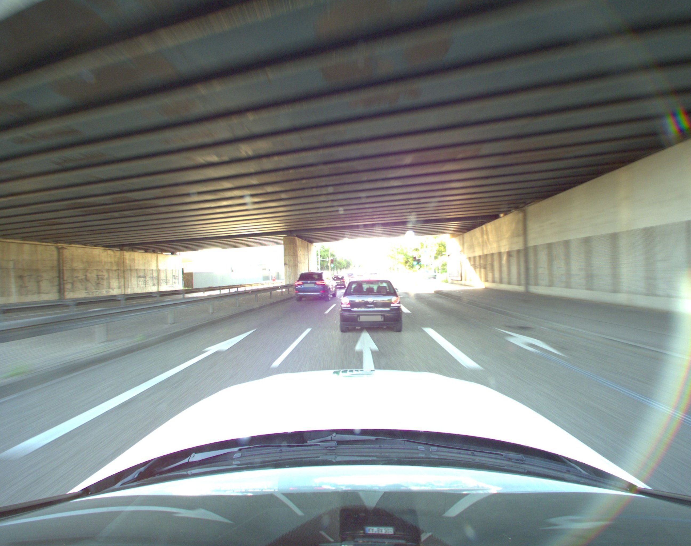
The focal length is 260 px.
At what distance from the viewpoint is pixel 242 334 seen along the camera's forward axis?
6.67 m

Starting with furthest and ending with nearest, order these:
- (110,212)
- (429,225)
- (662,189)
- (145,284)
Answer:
1. (145,284)
2. (429,225)
3. (110,212)
4. (662,189)

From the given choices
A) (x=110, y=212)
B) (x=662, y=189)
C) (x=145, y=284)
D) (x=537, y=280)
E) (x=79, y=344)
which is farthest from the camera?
(x=145, y=284)

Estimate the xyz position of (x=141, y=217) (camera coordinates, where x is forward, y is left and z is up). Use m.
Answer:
(14.65, 11.83, 3.03)

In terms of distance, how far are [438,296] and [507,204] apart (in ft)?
21.5

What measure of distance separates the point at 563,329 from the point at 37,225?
1041 inches

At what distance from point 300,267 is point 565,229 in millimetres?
18891

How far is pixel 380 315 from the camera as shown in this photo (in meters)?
6.13

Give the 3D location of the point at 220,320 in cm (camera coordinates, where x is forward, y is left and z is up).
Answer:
(854, 428, -160)

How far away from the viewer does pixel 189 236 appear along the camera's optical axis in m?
22.7

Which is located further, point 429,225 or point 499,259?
point 429,225

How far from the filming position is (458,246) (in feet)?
81.0

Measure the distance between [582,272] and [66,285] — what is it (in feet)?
117

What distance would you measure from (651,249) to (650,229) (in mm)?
584

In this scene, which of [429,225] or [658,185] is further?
[429,225]

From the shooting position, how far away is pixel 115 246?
92.9 ft

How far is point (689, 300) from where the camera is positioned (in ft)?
22.0

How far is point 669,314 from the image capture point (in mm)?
6814

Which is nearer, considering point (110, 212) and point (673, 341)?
point (673, 341)

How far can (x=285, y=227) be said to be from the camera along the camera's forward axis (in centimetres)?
1963

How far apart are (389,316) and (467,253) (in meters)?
19.0

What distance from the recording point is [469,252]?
863 inches

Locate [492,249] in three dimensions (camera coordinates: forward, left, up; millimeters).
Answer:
(17673, -9721, 1462)
